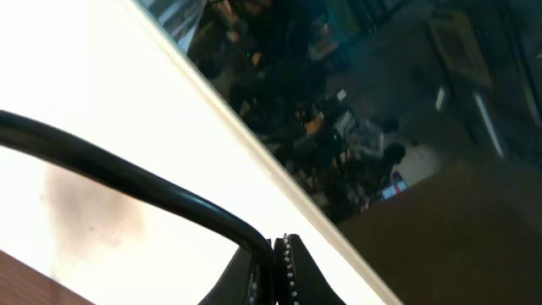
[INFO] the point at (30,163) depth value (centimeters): 31.4
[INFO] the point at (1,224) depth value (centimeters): 35.6
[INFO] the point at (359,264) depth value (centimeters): 41.7
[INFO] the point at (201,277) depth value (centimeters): 40.0
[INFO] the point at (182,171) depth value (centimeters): 31.7
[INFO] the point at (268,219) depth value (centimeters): 35.1
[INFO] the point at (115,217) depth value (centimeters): 35.0
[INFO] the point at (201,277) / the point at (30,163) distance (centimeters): 25.9
